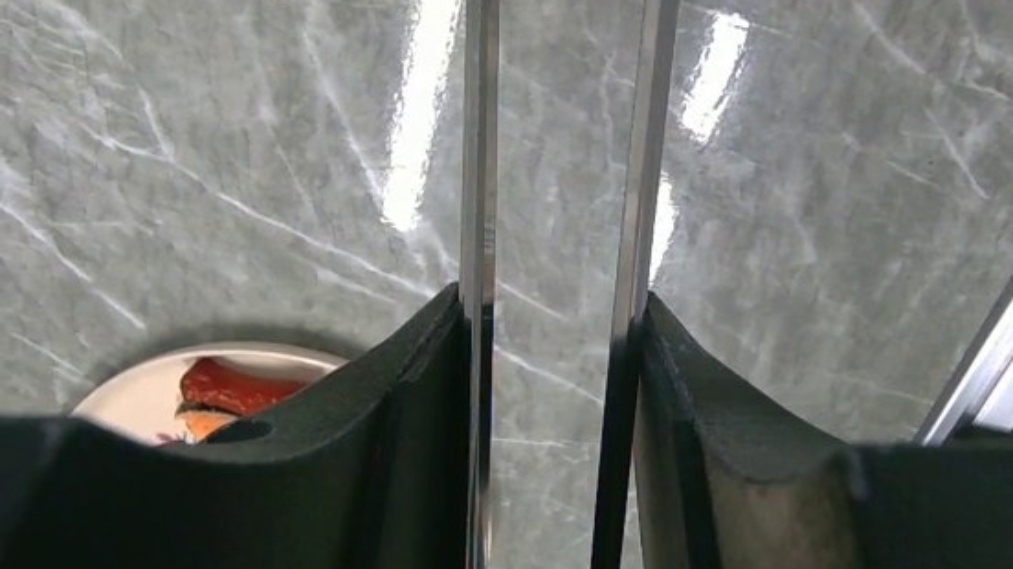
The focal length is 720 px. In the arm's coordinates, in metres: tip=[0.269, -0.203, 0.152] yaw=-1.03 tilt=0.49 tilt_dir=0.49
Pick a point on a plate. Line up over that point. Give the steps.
Plate: pixel (136, 404)
Going straight down, the gripper lands at: (563, 122)
Offset right in the image ≈ -0.192 m
Offset up in the image ≈ -0.127 m
Image right, in the arm's axes = (cos(yaw), sin(yaw)) = (cos(-1.03), sin(-1.03)) = (0.515, -0.857)
Image up, in the arm's axes = (-sin(yaw), cos(yaw)) = (0.857, 0.515)
Move = offset right × image right + offset up × image up = -0.192 × (0.515, -0.857) + (-0.127) × (0.857, 0.515) = (-0.208, 0.099) m
Target = tip + move = (0.269, -0.203) + (-0.208, 0.099) = (0.061, -0.104) m
Length of the move = √((-0.208)² + 0.099²) = 0.230 m
Lined up to begin with (within 0.02 m)? 0.230 ≥ 0.02, so no
